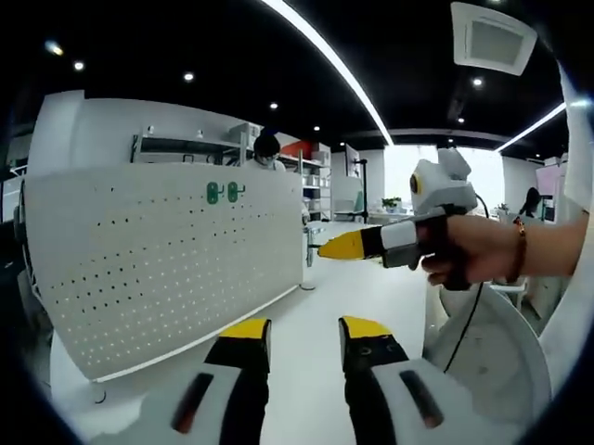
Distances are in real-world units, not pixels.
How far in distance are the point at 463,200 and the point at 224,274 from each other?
441 mm

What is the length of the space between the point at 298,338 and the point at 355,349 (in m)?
0.36

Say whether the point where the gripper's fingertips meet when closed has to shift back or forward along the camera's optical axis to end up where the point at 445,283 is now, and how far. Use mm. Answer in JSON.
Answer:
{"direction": "forward", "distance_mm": 42}

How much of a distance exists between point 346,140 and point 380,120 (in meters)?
1.99

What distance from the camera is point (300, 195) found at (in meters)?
0.62

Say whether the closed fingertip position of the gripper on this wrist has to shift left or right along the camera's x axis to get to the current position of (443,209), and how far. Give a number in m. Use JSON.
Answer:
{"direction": "right", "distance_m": 0.135}

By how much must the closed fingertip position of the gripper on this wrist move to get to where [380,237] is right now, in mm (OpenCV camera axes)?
(74, -41, 42)

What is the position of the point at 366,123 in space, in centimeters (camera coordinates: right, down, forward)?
(168.7, -269.3, 442.1)

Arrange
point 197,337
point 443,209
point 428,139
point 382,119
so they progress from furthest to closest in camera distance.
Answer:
point 428,139 → point 382,119 → point 197,337 → point 443,209

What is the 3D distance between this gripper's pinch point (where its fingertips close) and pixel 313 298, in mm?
476

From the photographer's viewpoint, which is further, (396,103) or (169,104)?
(396,103)

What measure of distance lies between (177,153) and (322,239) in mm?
2419

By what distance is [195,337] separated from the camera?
0.33 m

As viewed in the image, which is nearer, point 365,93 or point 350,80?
point 350,80

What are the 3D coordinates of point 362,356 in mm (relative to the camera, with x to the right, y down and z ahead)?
(26, 55, 67)

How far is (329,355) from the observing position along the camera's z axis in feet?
1.07

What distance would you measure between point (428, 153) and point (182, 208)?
6.25 metres

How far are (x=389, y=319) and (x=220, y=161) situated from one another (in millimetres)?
3242

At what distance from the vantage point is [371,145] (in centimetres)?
532.5

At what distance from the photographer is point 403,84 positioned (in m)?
2.38

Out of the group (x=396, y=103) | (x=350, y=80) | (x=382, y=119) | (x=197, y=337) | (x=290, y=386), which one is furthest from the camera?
(x=382, y=119)

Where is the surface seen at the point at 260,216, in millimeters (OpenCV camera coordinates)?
(-103, -26, 485)

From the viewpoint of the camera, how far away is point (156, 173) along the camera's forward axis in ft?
0.85

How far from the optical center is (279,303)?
1.762ft

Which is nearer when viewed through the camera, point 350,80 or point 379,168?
point 350,80

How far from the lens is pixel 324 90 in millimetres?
2924

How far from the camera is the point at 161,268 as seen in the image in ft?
0.92
